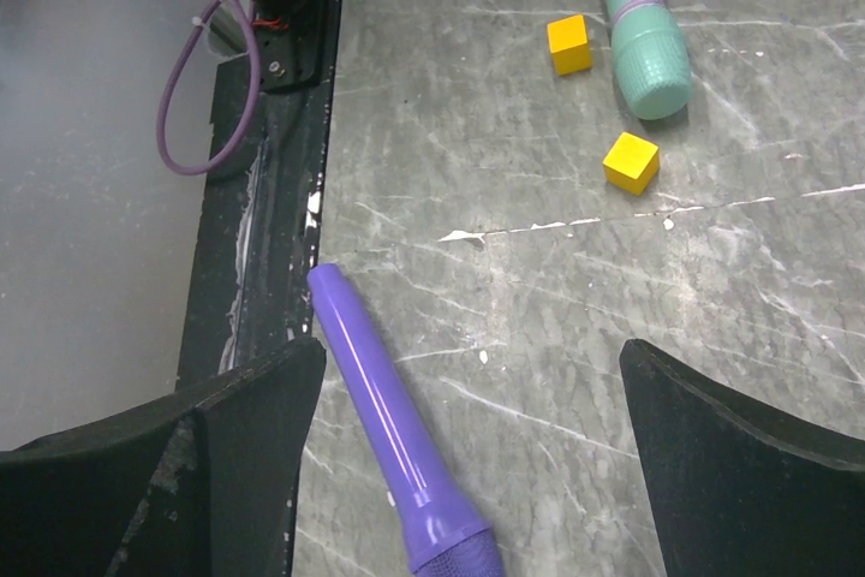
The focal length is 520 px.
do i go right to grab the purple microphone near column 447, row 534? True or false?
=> false
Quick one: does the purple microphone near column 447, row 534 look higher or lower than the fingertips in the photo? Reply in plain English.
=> In the photo, the purple microphone near column 447, row 534 appears lower than the fingertips.
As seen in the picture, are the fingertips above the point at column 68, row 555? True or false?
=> True.
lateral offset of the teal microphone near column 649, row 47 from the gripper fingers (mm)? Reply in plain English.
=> Roughly 102 mm to the right for the teal microphone near column 649, row 47.
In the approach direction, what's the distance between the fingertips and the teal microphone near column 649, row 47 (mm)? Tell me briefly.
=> The teal microphone near column 649, row 47: 229 mm.
